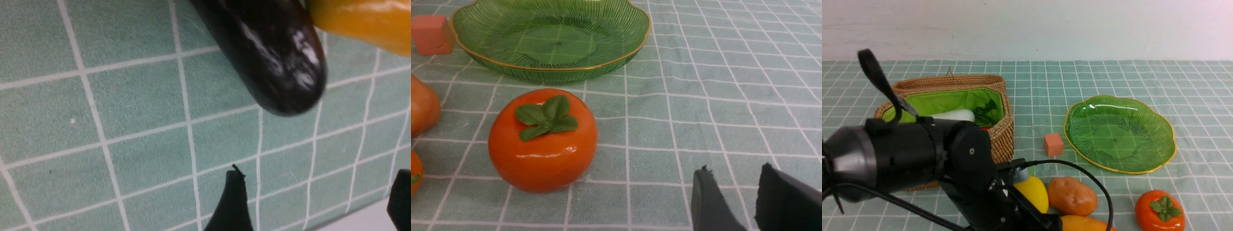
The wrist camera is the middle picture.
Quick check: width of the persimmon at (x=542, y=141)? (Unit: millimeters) 82 mm
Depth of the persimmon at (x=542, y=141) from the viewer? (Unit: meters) 0.204 m
